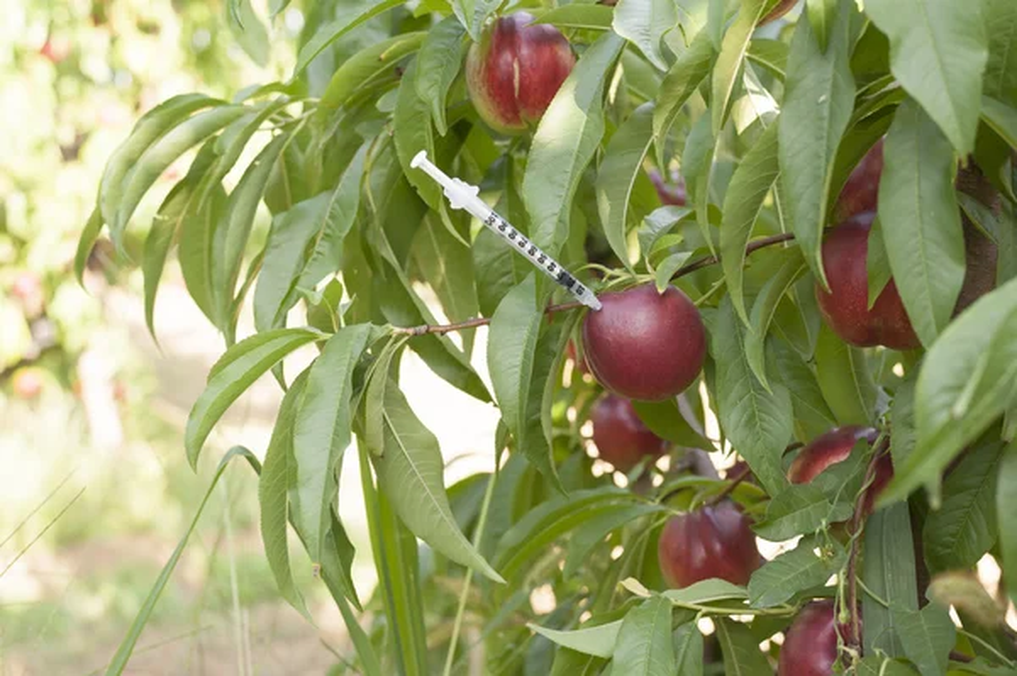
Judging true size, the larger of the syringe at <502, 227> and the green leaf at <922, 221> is the syringe.
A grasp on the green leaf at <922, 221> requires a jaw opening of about 0.033 metres.
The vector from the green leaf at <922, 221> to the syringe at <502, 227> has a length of 0.268 metres.
